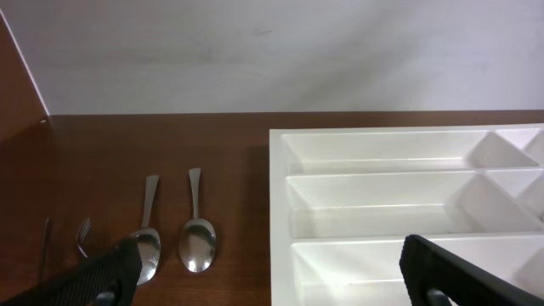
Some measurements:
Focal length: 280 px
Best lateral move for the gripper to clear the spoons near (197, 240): right.
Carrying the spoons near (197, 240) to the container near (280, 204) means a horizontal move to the right in the frame.
